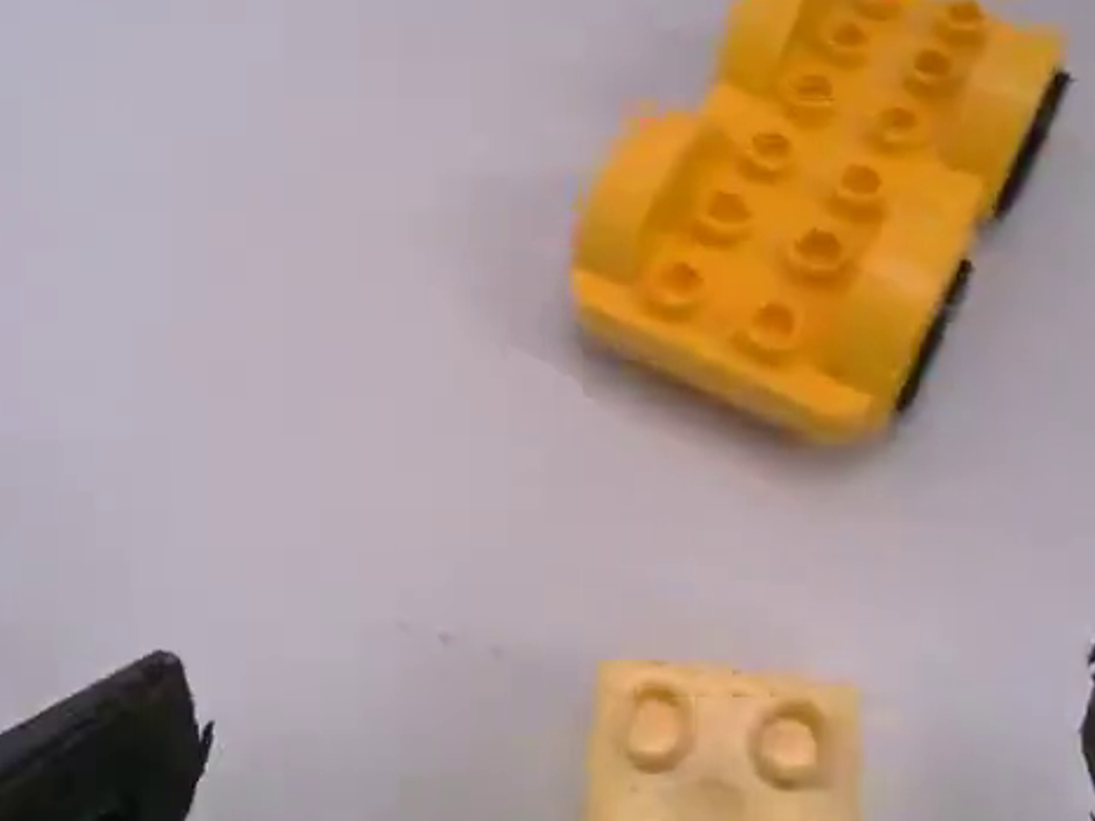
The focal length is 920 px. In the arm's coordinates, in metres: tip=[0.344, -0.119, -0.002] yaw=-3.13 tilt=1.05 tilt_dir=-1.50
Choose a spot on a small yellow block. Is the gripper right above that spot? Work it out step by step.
Small yellow block: at (719, 805)
Where the gripper would land: (658, 733)
Gap right in the image ≈ 0.007 m
Gap up in the image ≈ -0.008 m
Image right, in the arm's axes = (cos(yaw), sin(yaw)) = (cos(-3.13), sin(-3.13)) = (-1.000, -0.012)
Image up, in the arm's axes = (-sin(yaw), cos(yaw)) = (0.012, -1.000)
Move = gap right × image right + gap up × image up = 0.007 × (-1.000, -0.012) + (-0.008) × (0.012, -1.000) = (-0.007, 0.008) m
Target = tip + move = (0.344, -0.119) + (-0.007, 0.008) = (0.337, -0.111) m
Length of the move = √((-0.007)² + 0.008²) = 0.011 m
Lined up (within 0.02 m)? 0.011 < 0.02, so yes
